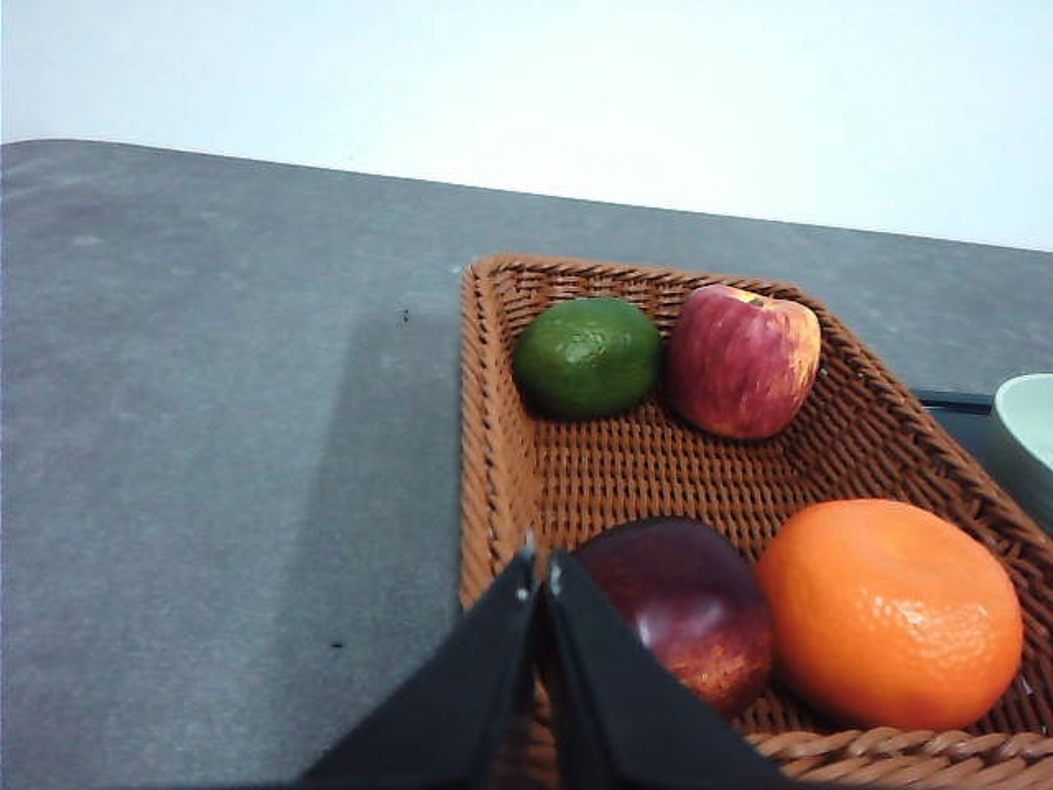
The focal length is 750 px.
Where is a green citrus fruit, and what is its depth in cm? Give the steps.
Pixel: (586, 361)
Edge pixels: (514, 357), (660, 357)
Size in the image = 660 − 514 = 146 px
Real size ≈ 7.1 cm
Distance from the camera = focal length × real size ÷ size in the image = 750 × 7.1 ÷ 146 = 36.5 cm
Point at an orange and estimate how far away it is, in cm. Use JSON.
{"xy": [894, 609], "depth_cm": 21.0}
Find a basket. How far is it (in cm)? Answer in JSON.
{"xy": [556, 478], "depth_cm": 32.8}
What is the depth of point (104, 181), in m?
0.587
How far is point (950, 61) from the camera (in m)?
0.681
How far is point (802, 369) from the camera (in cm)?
34.4
